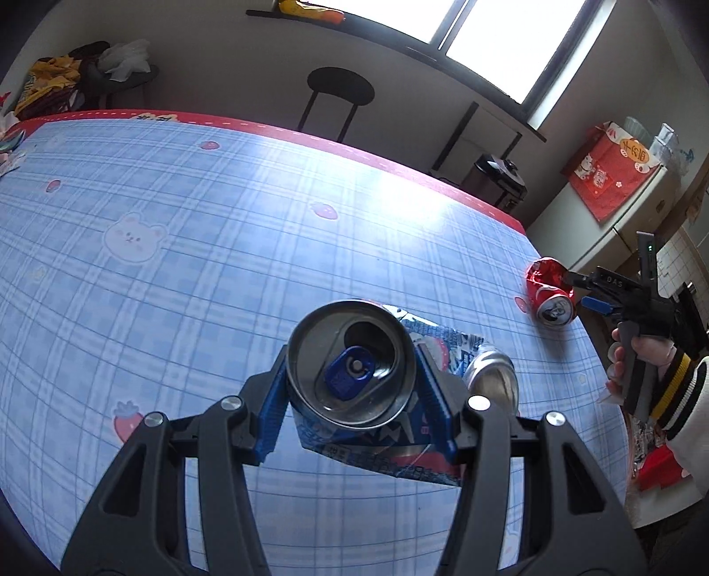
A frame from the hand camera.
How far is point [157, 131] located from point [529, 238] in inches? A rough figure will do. 74
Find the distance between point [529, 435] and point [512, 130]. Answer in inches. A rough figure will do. 61
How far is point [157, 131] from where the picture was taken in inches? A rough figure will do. 10
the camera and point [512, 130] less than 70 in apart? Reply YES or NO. YES
